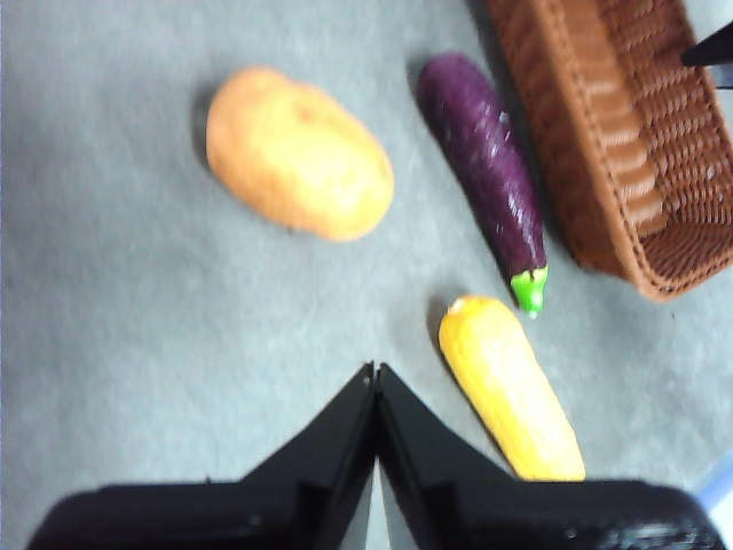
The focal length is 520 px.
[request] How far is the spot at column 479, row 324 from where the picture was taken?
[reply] ~27.5 centimetres
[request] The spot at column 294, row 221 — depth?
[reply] ~23.6 centimetres
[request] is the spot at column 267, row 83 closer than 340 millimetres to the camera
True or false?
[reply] True
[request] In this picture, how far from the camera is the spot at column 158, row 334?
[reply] ~22.2 centimetres
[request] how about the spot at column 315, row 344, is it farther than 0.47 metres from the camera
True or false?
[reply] False
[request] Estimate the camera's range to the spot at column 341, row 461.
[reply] ~8.5 centimetres
